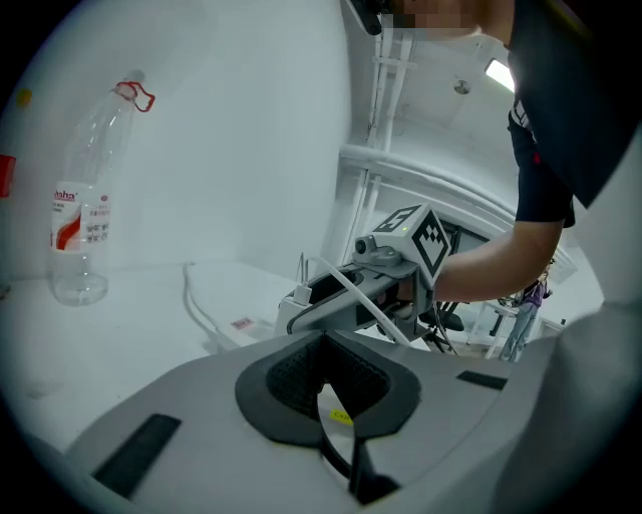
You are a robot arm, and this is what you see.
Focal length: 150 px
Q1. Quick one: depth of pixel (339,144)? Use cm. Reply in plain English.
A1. In camera coordinates, pixel (339,144) has a depth of 142.7 centimeters.

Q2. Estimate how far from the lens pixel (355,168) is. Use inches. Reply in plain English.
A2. The z-distance from the camera to pixel (355,168) is 68.8 inches.

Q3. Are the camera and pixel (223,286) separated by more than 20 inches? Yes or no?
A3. No

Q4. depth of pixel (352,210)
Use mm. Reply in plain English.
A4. Measured from the camera, pixel (352,210) is 1805 millimeters away.

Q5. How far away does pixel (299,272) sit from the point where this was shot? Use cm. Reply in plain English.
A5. The estimated depth of pixel (299,272) from the camera is 134.7 centimeters.

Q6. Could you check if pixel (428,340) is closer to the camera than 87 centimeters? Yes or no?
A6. No

